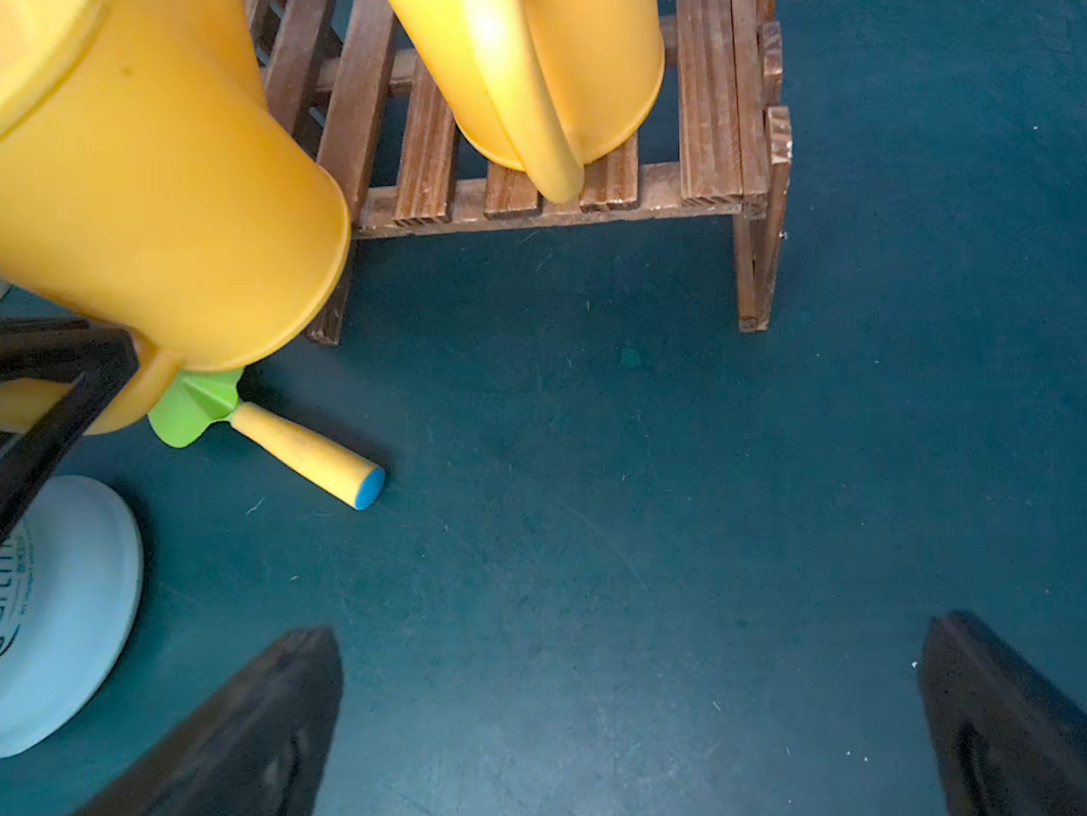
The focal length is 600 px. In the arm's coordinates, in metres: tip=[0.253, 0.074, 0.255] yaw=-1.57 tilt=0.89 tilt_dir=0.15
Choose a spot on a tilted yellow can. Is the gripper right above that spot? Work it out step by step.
Tilted yellow can: pixel (113, 172)
Spot straight below the gripper: (685, 635)
Error right in the image ≈ -0.136 m
Error up in the image ≈ 0.108 m
Image right, in the arm's axes = (cos(yaw), sin(yaw)) = (cos(-1.57), sin(-1.57)) = (0.001, -1.000)
Image up, in the arm's axes = (-sin(yaw), cos(yaw)) = (1.000, 0.001)
Move = error right × image right + error up × image up = -0.136 × (0.001, -1.000) + 0.108 × (1.000, 0.001) = (0.108, 0.136) m
Target = tip + move = (0.253, 0.074) + (0.108, 0.136) = (0.361, 0.210) m
Length of the move = √(0.108² + 0.136²) = 0.174 m
Lined up (within 0.02 m)? 0.174 ≥ 0.02, so no
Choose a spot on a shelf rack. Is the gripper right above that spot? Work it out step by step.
Shelf rack: pixel (708, 99)
Spot straight below the gripper: (685, 635)
Error right in the image ≈ 0.025 m
Error up in the image ≈ 0.185 m
Image right, in the arm's axes = (cos(yaw), sin(yaw)) = (cos(-1.57), sin(-1.57)) = (0.001, -1.000)
Image up, in the arm's axes = (-sin(yaw), cos(yaw)) = (1.000, 0.001)
Move = error right × image right + error up × image up = 0.025 × (0.001, -1.000) + 0.185 × (1.000, 0.001) = (0.185, -0.025) m
Target = tip + move = (0.253, 0.074) + (0.185, -0.025) = (0.438, 0.049) m
Length of the move = √(0.185² + (-0.025)²) = 0.187 m
Lined up (within 0.02 m)? 0.187 ≥ 0.02, so no
